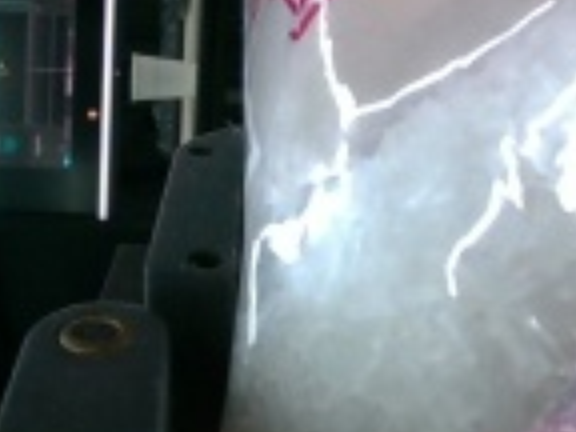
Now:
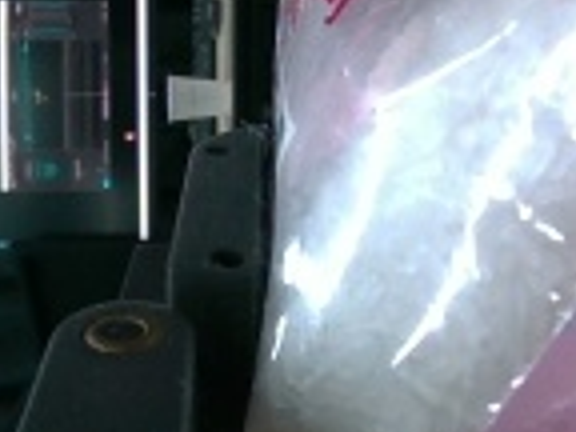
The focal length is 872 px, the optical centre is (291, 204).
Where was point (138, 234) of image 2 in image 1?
[97, 213]
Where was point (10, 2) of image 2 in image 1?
out of view
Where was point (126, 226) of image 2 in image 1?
[85, 205]
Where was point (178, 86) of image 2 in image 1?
[143, 65]
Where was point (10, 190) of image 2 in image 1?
out of view
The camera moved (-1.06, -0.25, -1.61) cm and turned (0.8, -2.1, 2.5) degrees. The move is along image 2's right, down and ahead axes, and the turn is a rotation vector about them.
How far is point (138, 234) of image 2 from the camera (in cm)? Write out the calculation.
Same point in image 1: (97, 213)
Lens distortion: small
With the camera's turn undone = (97, 213) rotated by (-0.8, 2.1, -2.5) degrees = (131, 233)
Shift in x = 131 − 138 = -7 px, too small to triangulate
Depth ≈ 182.5 cm
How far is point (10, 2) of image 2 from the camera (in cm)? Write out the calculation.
Same point in image 1: out of view, so can't triangulate
Depth ≈ 176.6 cm
